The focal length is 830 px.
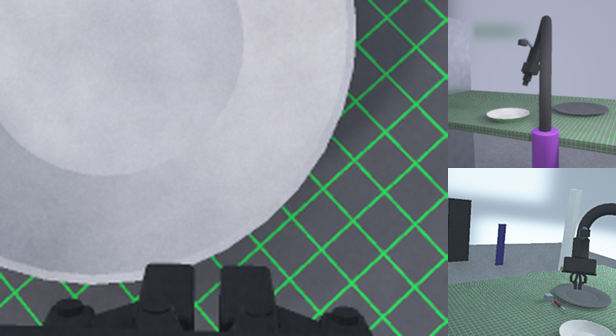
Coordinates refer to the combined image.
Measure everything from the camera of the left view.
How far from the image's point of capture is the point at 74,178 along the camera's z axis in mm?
302

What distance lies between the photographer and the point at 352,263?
0.301 m

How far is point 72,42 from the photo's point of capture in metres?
0.310

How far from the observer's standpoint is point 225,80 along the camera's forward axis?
0.307 m

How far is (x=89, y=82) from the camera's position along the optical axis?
1.009ft

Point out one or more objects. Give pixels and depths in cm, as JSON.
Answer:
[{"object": "plate", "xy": [105, 40], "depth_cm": 31.0}]
